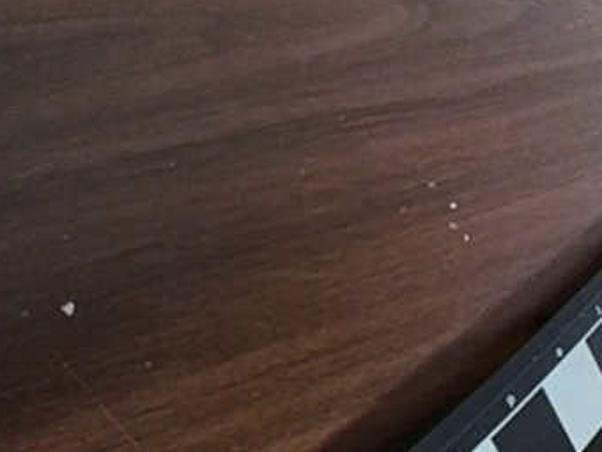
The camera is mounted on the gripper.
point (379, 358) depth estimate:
0.189 metres.
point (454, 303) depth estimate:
0.208 metres.
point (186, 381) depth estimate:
0.163 metres.
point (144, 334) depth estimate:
0.162 metres.
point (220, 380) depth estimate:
0.167 metres.
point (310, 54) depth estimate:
0.221 metres.
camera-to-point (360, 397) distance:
0.182 metres.
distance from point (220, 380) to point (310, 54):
0.125 metres.
